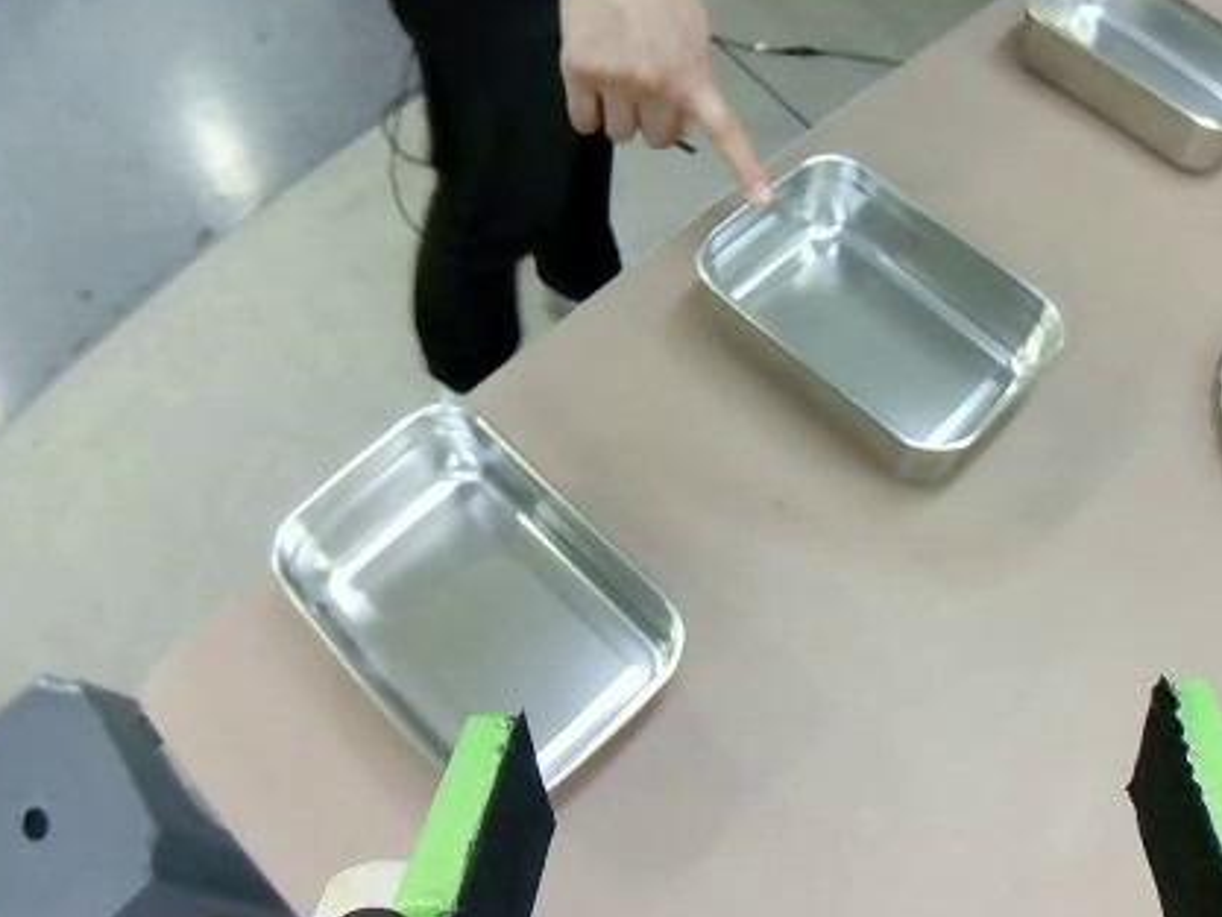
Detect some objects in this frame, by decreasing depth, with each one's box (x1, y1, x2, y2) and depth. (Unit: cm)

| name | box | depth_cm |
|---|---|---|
| rectangular metal tray | [697, 155, 1064, 480] | 60.8 |
| rectangular metal tray | [273, 404, 683, 785] | 52.6 |

